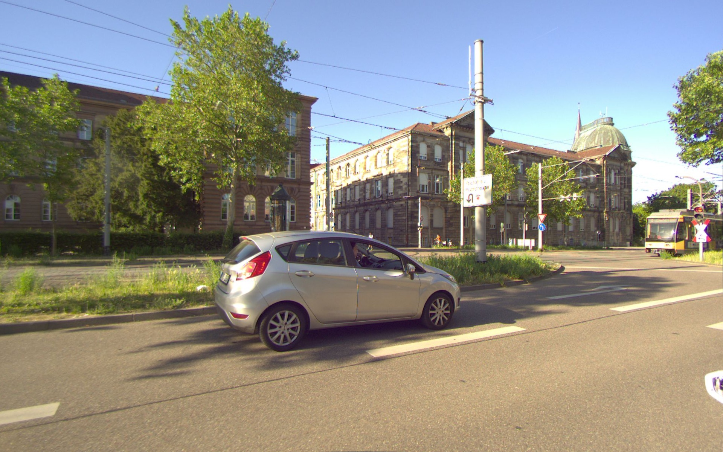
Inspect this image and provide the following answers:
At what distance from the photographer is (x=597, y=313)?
7007mm

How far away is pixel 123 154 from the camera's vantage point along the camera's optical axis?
34650 mm

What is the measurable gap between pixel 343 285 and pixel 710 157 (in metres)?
31.8

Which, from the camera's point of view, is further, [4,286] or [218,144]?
[218,144]

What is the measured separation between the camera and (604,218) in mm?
72862

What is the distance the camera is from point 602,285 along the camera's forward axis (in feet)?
34.3

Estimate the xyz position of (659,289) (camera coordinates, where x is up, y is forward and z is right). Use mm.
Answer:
(-1582, 9999, 7948)

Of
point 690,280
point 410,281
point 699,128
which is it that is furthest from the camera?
point 699,128

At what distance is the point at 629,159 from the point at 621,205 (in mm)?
9500

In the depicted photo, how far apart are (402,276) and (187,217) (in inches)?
1352

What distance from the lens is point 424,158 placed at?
52.0 metres

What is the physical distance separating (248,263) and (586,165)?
8188 centimetres

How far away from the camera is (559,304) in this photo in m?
7.61

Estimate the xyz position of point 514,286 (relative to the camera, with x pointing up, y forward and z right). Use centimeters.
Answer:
(-148, 1002, 405)

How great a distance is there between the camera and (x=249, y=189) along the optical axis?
38.7m

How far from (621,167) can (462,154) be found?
156 feet

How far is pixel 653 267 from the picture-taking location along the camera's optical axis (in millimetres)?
15924

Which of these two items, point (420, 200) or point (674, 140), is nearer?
point (674, 140)

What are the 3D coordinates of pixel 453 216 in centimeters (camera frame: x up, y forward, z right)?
(174, 5305, 1272)

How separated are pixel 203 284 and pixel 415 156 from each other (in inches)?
1923

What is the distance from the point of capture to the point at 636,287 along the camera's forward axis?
10.3 metres

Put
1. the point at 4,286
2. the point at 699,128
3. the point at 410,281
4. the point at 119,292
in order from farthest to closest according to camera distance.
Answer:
the point at 699,128
the point at 4,286
the point at 119,292
the point at 410,281

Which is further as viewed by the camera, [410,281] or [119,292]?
[119,292]
